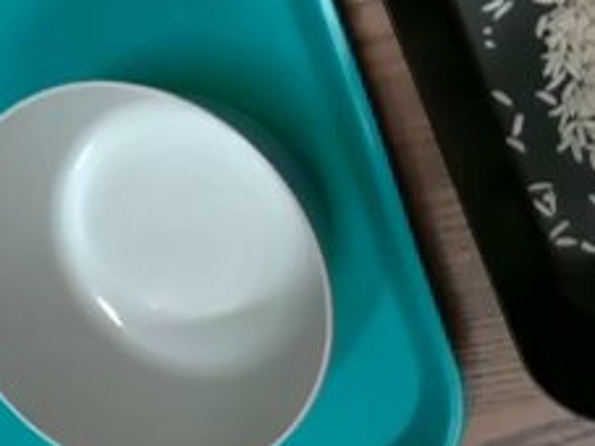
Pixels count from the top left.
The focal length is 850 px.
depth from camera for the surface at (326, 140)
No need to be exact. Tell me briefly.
0.26 meters.
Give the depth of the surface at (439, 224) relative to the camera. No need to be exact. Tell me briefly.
Approximately 0.26 meters.
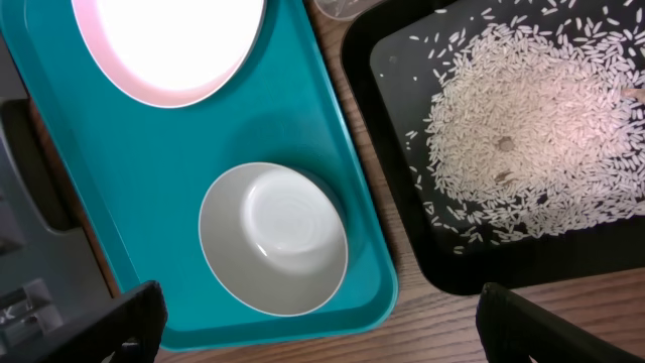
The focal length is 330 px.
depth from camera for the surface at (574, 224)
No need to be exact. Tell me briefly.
0.21 meters.
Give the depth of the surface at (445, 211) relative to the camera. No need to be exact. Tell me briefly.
Approximately 0.24 meters.
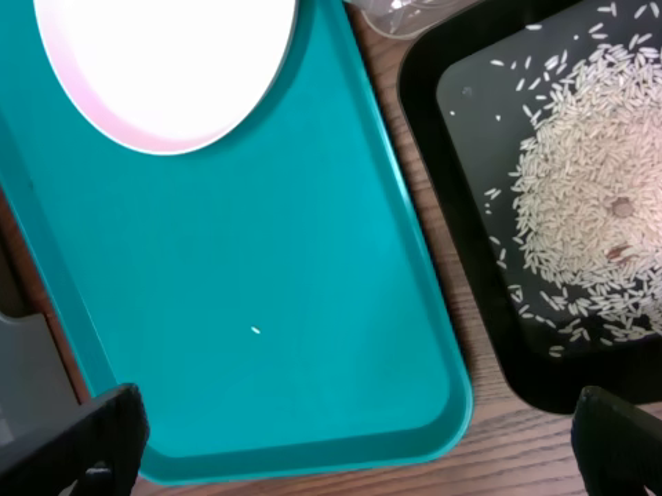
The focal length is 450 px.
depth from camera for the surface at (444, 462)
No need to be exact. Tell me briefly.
0.28 meters.
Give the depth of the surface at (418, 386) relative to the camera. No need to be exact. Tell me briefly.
Approximately 0.27 meters.
